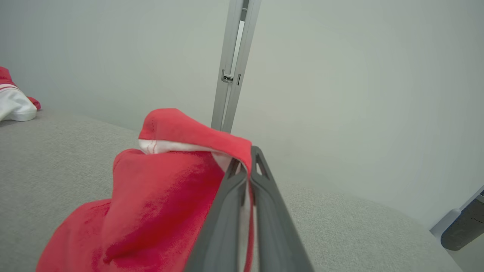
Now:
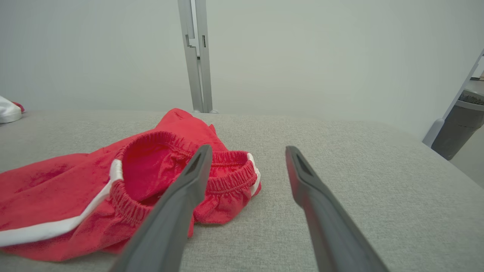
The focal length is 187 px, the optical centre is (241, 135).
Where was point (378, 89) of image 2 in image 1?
[402, 166]
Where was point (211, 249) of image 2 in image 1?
out of view
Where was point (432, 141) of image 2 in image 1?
[444, 230]
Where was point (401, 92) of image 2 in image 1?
[424, 174]
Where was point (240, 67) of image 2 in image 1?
[267, 111]
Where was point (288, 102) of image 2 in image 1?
[307, 156]
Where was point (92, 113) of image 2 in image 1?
[108, 133]
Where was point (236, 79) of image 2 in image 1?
[259, 121]
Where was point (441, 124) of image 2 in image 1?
[456, 214]
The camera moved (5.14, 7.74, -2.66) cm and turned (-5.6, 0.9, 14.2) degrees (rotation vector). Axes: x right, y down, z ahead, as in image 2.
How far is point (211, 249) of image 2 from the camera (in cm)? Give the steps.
Same point in image 1: out of view, so can't triangulate
Depth by eye ≈ 17.4 cm
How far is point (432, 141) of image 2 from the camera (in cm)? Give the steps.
Same point in image 1: (444, 230)
Lens distortion: too large to triangulate
Depth by eye ≈ 77.7 cm
